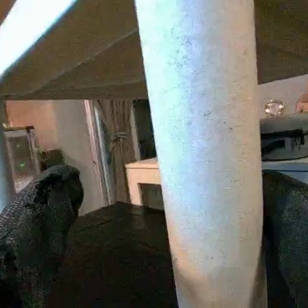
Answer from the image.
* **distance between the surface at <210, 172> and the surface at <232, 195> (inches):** 0.4
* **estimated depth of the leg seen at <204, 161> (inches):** 2.7
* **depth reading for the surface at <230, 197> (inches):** 2.8
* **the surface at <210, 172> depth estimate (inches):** 2.7
